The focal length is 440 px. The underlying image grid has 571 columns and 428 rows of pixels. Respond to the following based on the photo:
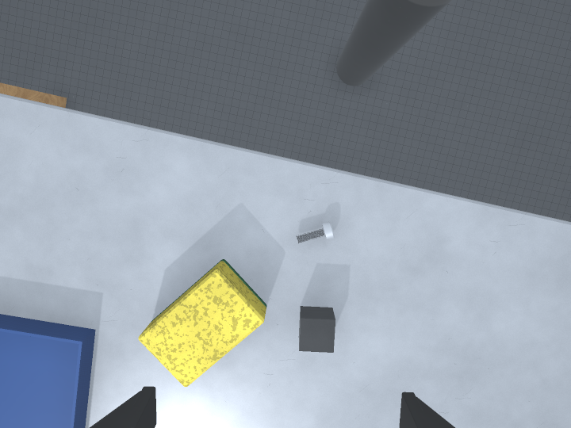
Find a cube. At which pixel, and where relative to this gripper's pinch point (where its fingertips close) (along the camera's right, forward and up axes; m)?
(316,329), offset (0.029, 0.204, -0.023)

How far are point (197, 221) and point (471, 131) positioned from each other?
3.026ft

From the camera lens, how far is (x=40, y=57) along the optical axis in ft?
3.610

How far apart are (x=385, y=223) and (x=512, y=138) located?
886 millimetres

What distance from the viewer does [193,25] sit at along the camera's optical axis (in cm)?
108.3

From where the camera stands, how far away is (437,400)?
0.414 meters

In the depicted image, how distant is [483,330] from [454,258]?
0.241 feet

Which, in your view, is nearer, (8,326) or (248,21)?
(8,326)

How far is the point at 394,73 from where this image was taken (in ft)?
3.576

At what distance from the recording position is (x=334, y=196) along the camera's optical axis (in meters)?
0.388

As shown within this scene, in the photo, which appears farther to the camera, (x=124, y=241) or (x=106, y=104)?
(x=106, y=104)

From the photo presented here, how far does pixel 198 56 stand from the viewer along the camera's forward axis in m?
1.093

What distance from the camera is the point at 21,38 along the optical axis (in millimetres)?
1094

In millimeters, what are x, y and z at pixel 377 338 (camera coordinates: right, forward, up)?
(84, 407, -115)

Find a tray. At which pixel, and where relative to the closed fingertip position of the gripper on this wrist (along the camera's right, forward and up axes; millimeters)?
(44, 373), offset (-224, 243, -75)

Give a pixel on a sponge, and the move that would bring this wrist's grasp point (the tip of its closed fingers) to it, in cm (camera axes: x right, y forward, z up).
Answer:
(204, 323), offset (-6.5, 19.7, -1.6)

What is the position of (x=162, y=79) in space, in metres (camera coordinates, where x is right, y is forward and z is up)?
(-0.308, 1.102, 0.336)

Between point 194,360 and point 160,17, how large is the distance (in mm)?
959

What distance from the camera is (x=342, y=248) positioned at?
15.55 inches

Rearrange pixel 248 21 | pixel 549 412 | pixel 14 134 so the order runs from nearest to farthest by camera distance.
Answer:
pixel 14 134 → pixel 549 412 → pixel 248 21

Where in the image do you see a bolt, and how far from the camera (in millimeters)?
[317,234], 383 millimeters
